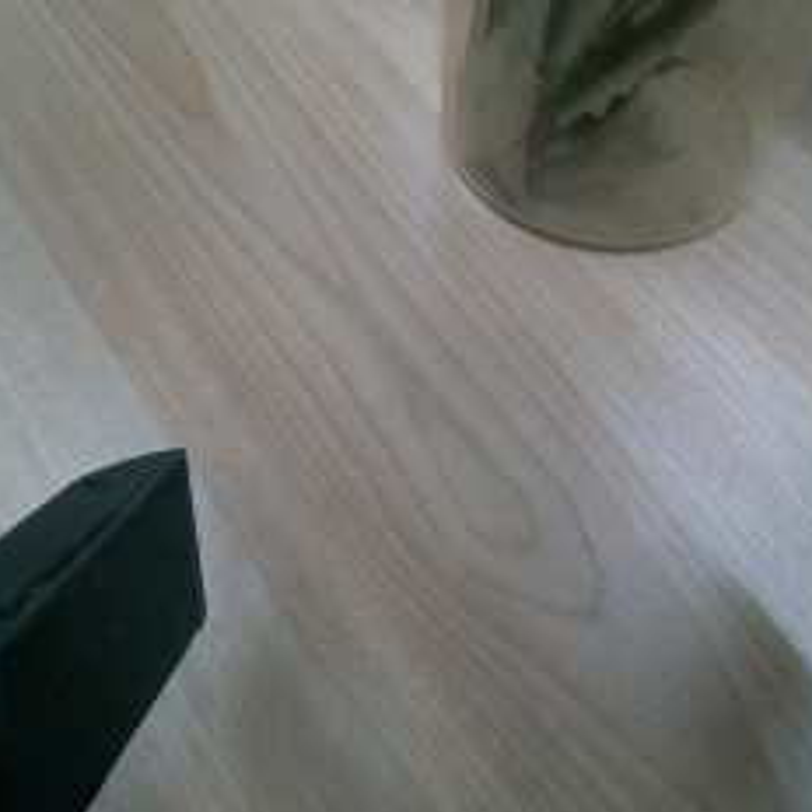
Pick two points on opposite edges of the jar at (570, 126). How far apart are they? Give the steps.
True size ≈ 5.9 cm
Edge pixels: (442, 126), (778, 126)
Apparent size = 778 − 442 = 336 px
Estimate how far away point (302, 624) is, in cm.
11.0
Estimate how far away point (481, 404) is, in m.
0.126
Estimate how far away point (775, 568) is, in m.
0.116
